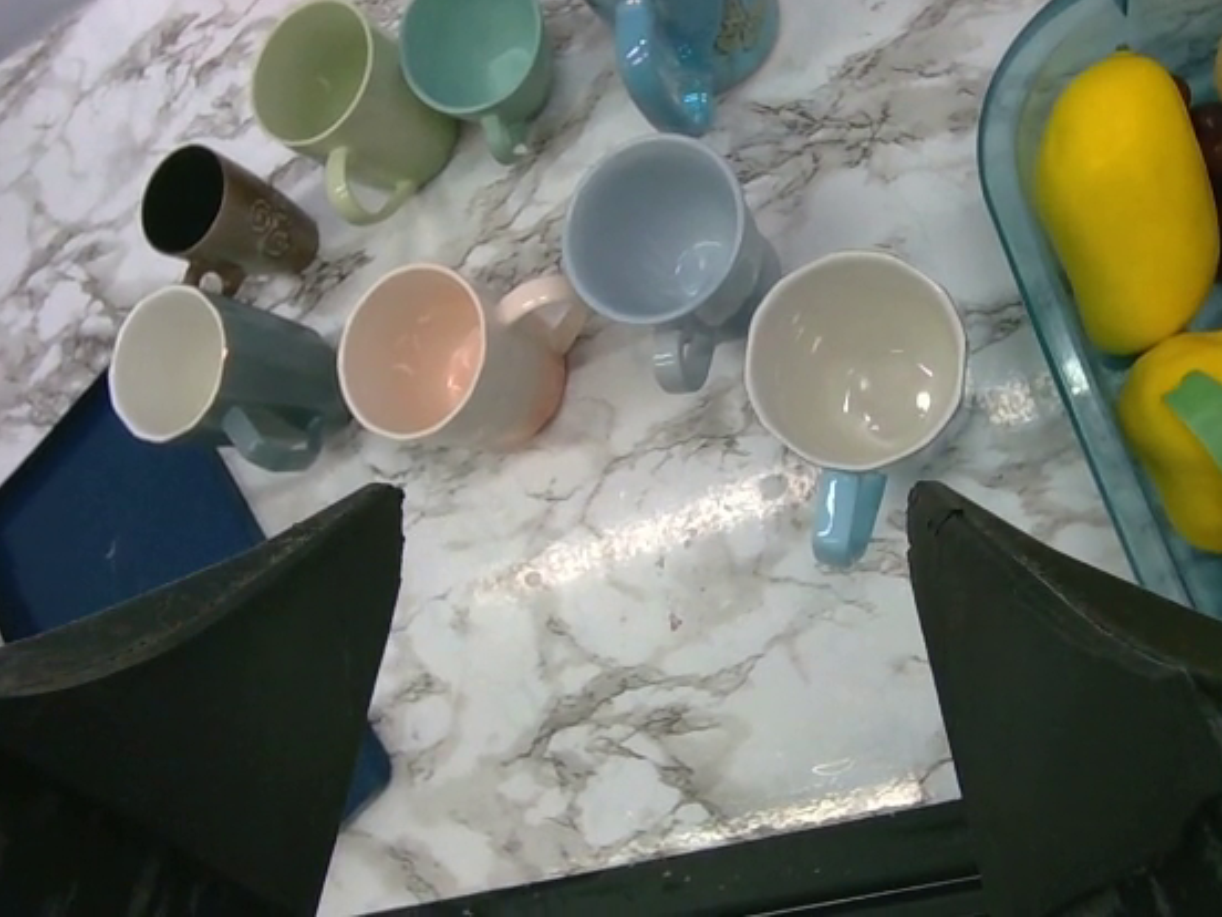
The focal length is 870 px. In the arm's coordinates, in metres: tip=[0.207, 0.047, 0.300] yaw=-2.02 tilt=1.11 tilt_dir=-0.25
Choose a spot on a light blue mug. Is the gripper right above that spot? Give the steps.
Light blue mug: at (855, 351)
Spot straight below the gripper: (857, 536)
Gap right in the picture ≈ 0.002 m
Gap up in the picture ≈ 0.072 m
Picture right, in the arm's axes = (cos(yaw), sin(yaw)) = (cos(-2.02), sin(-2.02)) = (-0.434, -0.901)
Picture up, in the arm's axes = (-sin(yaw), cos(yaw)) = (0.901, -0.434)
Move = gap right × picture right + gap up × picture up = 0.002 × (-0.434, -0.901) + 0.072 × (0.901, -0.434) = (0.064, -0.033) m
New position = tip + move = (0.207, 0.047) + (0.064, -0.033) = (0.271, 0.014) m
Length of the move = √(0.064² + (-0.033)²) = 0.072 m
Lined up (within 0.02 m)? 0.072 ≥ 0.02, so no
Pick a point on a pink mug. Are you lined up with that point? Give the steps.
Pink mug: at (448, 364)
Spot straight below the gripper: (857, 536)
Gap right in the picture ≈ -0.247 m
Gap up in the picture ≈ 0.105 m
Picture right, in the arm's axes = (cos(yaw), sin(yaw)) = (cos(-2.02), sin(-2.02)) = (-0.434, -0.901)
Picture up, in the arm's axes = (-sin(yaw), cos(yaw)) = (0.901, -0.434)
Move = gap right × picture right + gap up × picture up = -0.247 × (-0.434, -0.901) + 0.105 × (0.901, -0.434) = (0.202, 0.177) m
New position = tip + move = (0.207, 0.047) + (0.202, 0.177) = (0.409, 0.224) m
Length of the move = √(0.202² + 0.177²) = 0.269 m
Lined up (within 0.02 m)? 0.269 ≥ 0.02, so no
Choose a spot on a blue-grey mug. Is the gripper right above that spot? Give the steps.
Blue-grey mug: at (211, 368)
Spot straight below the gripper: (857, 536)
Gap right in the picture ≈ -0.352 m
Gap up in the picture ≈ 0.098 m
Picture right, in the arm's axes = (cos(yaw), sin(yaw)) = (cos(-2.02), sin(-2.02)) = (-0.434, -0.901)
Picture up, in the arm's axes = (-sin(yaw), cos(yaw)) = (0.901, -0.434)
Move = gap right × picture right + gap up × picture up = -0.352 × (-0.434, -0.901) + 0.098 × (0.901, -0.434) = (0.241, 0.275) m
New position = tip + move = (0.207, 0.047) + (0.241, 0.275) = (0.448, 0.322) m
Length of the move = √(0.241² + 0.275²) = 0.366 m
Lined up (within 0.02 m)? 0.366 ≥ 0.02, so no
